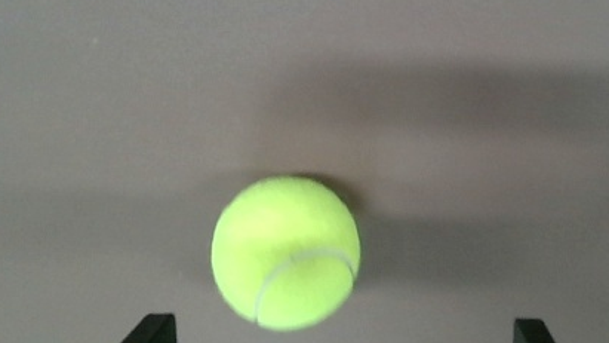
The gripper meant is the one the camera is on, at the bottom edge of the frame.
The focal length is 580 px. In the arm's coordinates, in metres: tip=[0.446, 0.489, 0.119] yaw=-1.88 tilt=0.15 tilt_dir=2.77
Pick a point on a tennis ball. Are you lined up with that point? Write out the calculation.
Tennis ball: at (286, 245)
Spot straight below the gripper: (364, 177)
Error right in the picture: about -0.029 m
Error up in the picture: about -0.008 m
Picture right, in the arm's axes = (cos(yaw), sin(yaw)) = (cos(-1.88), sin(-1.88)) = (-0.304, -0.953)
Picture up, in the arm's axes = (-sin(yaw), cos(yaw)) = (0.953, -0.304)
Move = error right * picture right + error up * picture up = -0.029 * (-0.304, -0.953) + (-0.008) * (0.953, -0.304) = (0.001, 0.030) m
New position = tip + move = (0.446, 0.489) + (0.001, 0.030) = (0.447, 0.519) m
Distance to move = sqrt(0.001^2 + 0.030^2) = 0.030 m
Lined up (within 0.02 m)? 0.030 >= 0.02, so no
